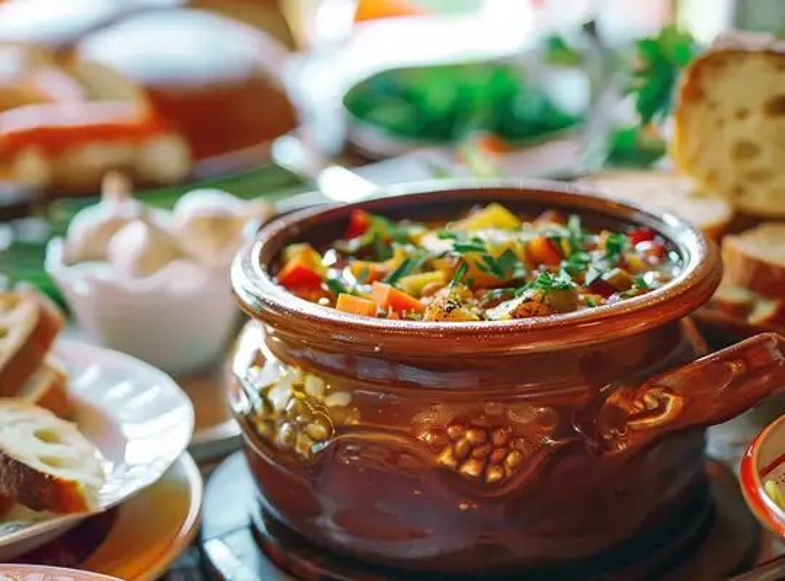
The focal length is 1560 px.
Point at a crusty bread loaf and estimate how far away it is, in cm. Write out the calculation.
Location: (192, 76)
Endpoints: (82, 41), (294, 111)
Apparent size = sqrt((294 - 82)**2 + (111 - 41)**2) = 223 px
Physical size ~ 16.2 cm
Distance from the camera = focal length * physical size / apparent size = 1560 * 16.2 / 223 = 113.3 cm
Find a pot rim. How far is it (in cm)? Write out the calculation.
Location: (476, 331)
Endpoints: (236, 283), (720, 270)
Apparent size = sqrt((720 - 236)**2 + (283 - 270)**2) = 484 px
Physical size ~ 17.5 cm
Distance from the camera = focal length * physical size / apparent size = 1560 * 17.5 / 484 = 56.4 cm
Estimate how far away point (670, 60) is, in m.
0.88
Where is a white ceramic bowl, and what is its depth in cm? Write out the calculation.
Location: (151, 310)
Endpoints: (47, 272), (231, 333)
Apparent size = sqrt((231 - 47)**2 + (333 - 272)**2) = 194 px
Physical size ~ 9.4 cm
Distance from the camera = focal length * physical size / apparent size = 1560 * 9.4 / 194 = 75.6 cm
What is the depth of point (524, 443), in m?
0.55
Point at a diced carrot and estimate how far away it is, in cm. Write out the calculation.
Location: (394, 299)
Endpoints: (371, 289), (423, 310)
Apparent size = sqrt((423 - 371)**2 + (310 - 289)**2) = 56 px
Physical size ~ 2.1 cm
Distance from the camera = focal length * physical size / apparent size = 1560 * 2.1 / 56 = 58.5 cm
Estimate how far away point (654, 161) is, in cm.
99.6
